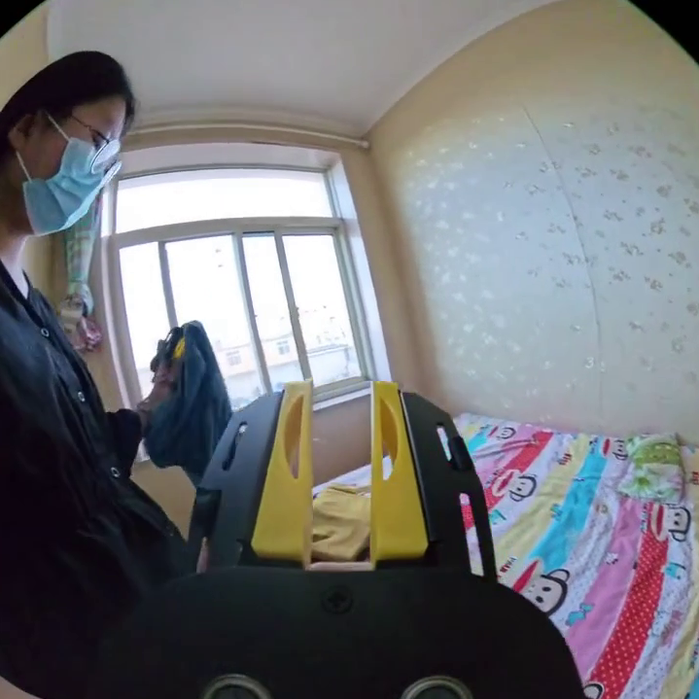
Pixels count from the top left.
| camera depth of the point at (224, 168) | 2.30 meters. |
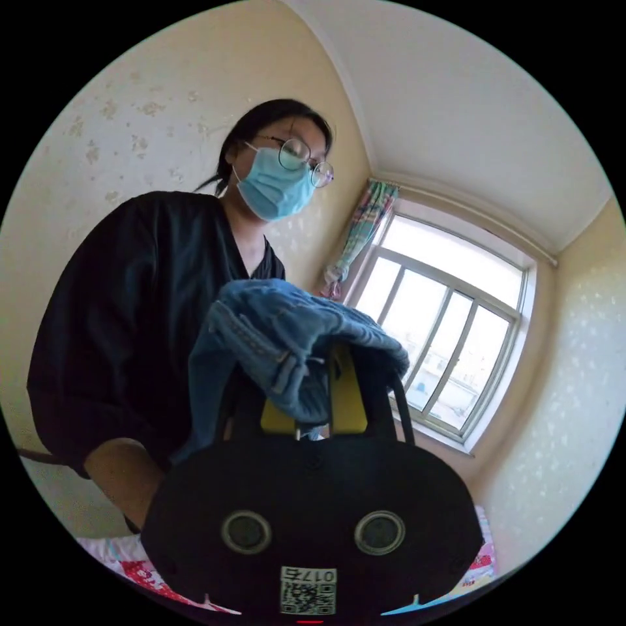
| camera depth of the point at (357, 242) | 2.23 meters. |
